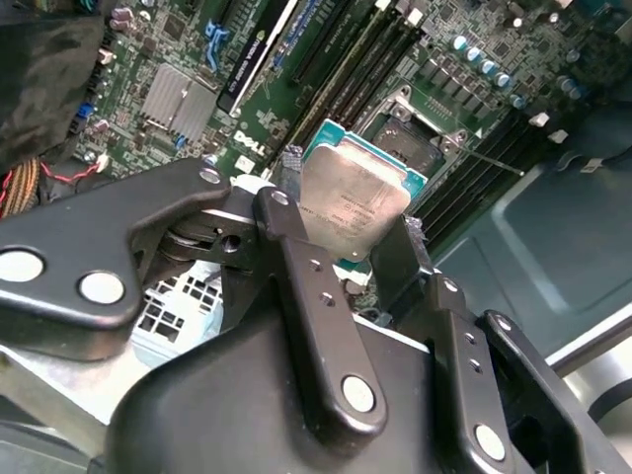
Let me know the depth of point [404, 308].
12.5 centimetres

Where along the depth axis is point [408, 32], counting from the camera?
25.3 centimetres

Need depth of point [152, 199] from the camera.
8.3 centimetres

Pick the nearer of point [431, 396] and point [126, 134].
point [431, 396]

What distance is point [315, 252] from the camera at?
9.1 centimetres

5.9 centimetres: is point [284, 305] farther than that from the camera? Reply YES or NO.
YES

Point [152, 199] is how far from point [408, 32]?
23.1 centimetres

